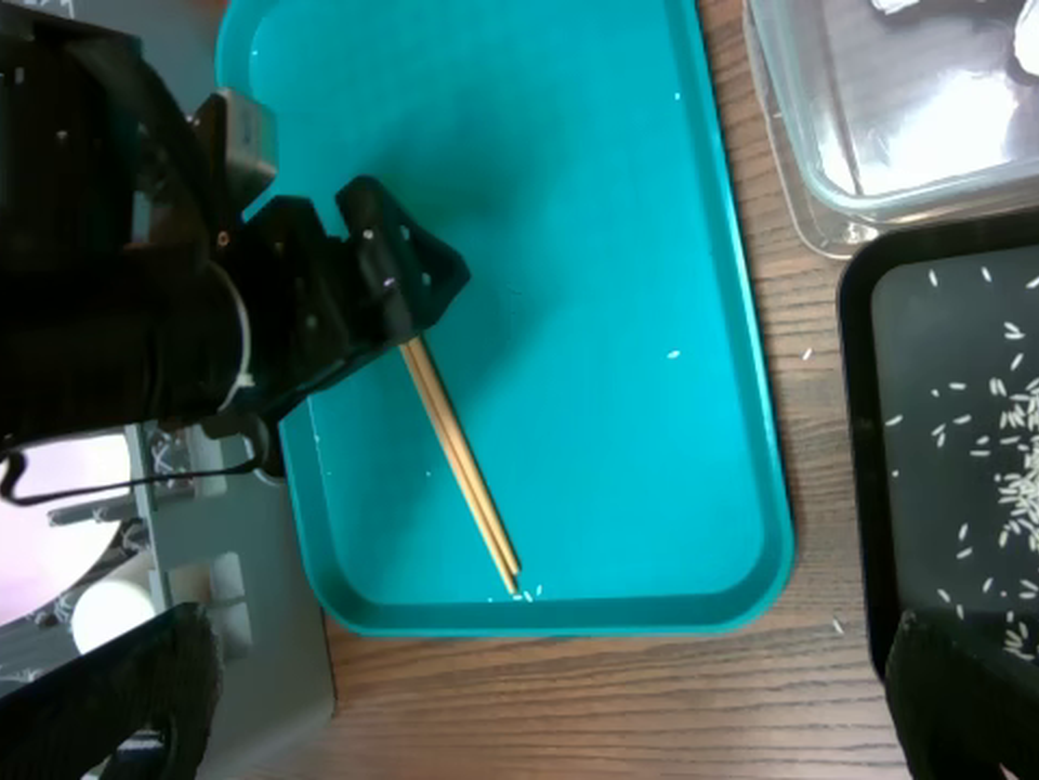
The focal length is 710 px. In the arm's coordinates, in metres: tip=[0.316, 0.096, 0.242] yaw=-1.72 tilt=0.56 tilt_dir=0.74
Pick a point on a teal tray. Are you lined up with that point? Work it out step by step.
Teal tray: at (520, 109)
Spot straight below the gripper: (792, 423)
Gap right in the image ≈ -0.139 m
Gap up in the image ≈ 0.155 m
Image right, in the arm's axes = (cos(yaw), sin(yaw)) = (cos(-1.72), sin(-1.72)) = (-0.149, -0.989)
Image up, in the arm's axes = (-sin(yaw), cos(yaw)) = (0.989, -0.149)
Move = gap right × image right + gap up × image up = -0.139 × (-0.149, -0.989) + 0.155 × (0.989, -0.149) = (0.174, 0.114) m
New position = tip + move = (0.316, 0.096) + (0.174, 0.114) = (0.490, 0.210) m
Length of the move = √(0.174² + 0.114²) = 0.208 m
Lined up (within 0.02 m)? 0.208 ≥ 0.02, so no
